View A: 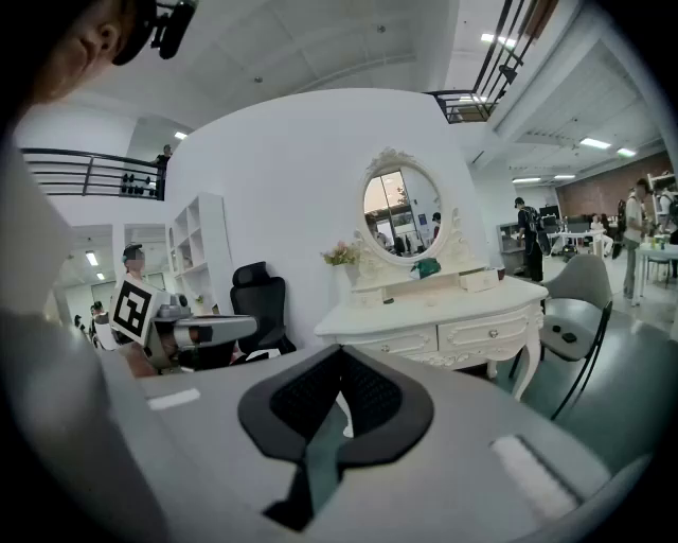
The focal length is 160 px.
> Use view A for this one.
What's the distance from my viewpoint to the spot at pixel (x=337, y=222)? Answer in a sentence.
The picture puts the spot at pixel (x=337, y=222) at a depth of 993 millimetres.
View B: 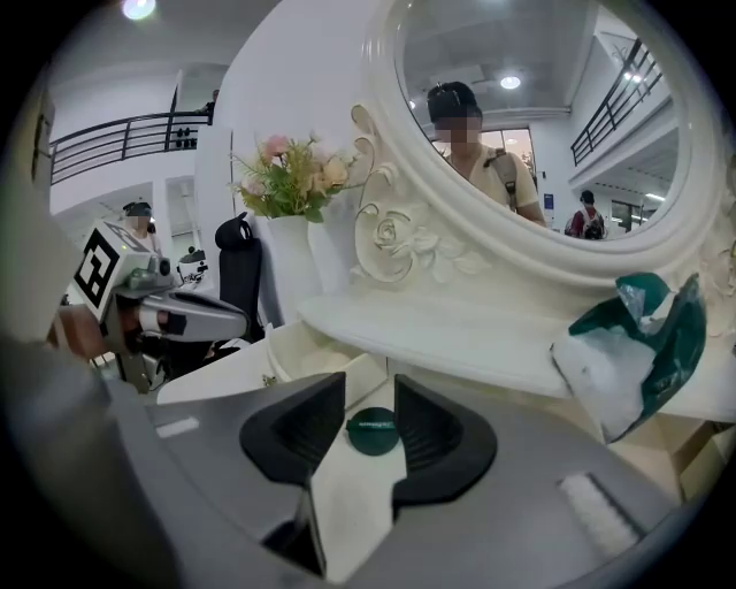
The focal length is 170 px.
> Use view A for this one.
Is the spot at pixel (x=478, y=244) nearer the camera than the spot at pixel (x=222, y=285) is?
yes
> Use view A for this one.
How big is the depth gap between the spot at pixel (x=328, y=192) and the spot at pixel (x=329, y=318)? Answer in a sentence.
The camera's distance to the spot at pixel (x=328, y=192) is greater than its distance to the spot at pixel (x=329, y=318) by 227 millimetres.
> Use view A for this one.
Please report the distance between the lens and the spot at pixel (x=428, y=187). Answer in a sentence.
The camera is separated from the spot at pixel (x=428, y=187) by 825 millimetres.
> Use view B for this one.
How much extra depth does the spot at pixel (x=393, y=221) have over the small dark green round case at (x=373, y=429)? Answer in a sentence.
The additional distance from the camera to the spot at pixel (x=393, y=221), beyond the small dark green round case at (x=373, y=429), is 86 millimetres.
